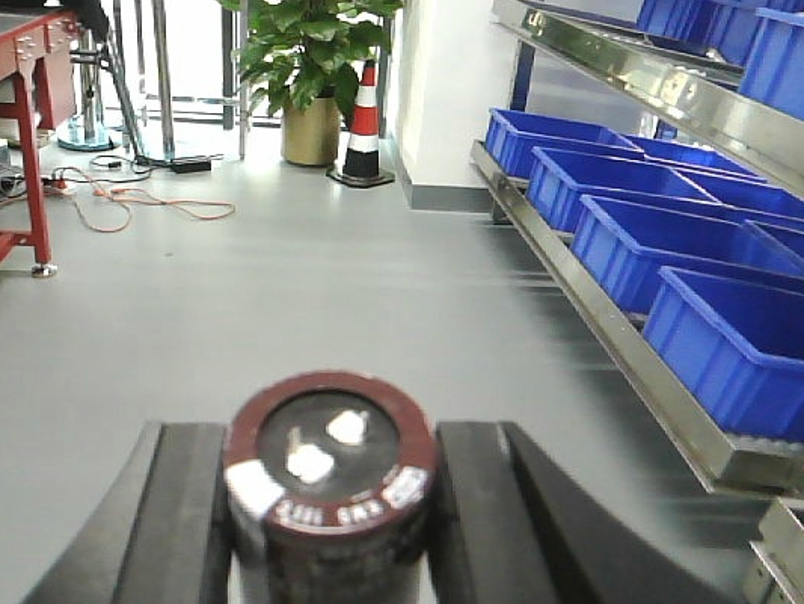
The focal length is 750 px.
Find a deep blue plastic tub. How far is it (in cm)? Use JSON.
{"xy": [563, 175], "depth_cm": 206.3}
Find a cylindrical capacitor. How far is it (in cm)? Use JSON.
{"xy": [332, 452], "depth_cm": 9.9}
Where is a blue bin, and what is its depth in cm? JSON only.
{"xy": [727, 335], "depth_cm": 131.3}
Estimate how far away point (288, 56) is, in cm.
325.7
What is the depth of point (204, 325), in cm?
218.1
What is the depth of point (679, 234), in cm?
188.9
